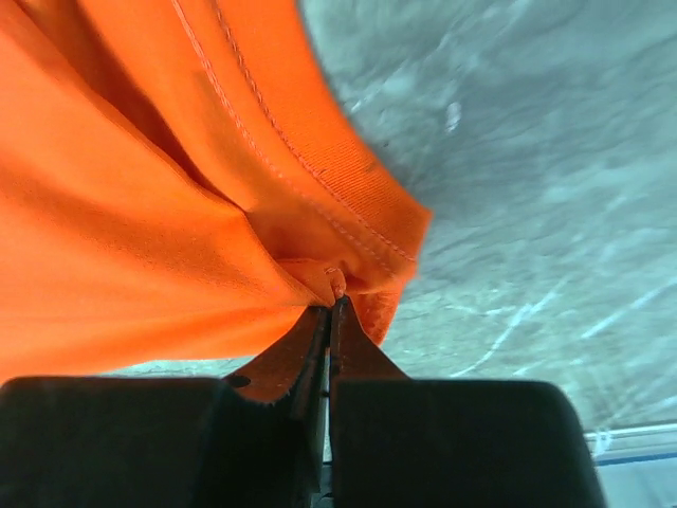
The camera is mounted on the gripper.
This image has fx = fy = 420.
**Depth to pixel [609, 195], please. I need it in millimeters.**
149 millimeters.

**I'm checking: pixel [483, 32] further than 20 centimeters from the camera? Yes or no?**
No.

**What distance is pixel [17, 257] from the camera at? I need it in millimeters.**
142 millimeters.

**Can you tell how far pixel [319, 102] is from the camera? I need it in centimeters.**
11.8 centimeters.

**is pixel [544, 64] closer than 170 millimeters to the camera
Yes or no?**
Yes.

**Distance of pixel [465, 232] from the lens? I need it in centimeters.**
15.8 centimeters.

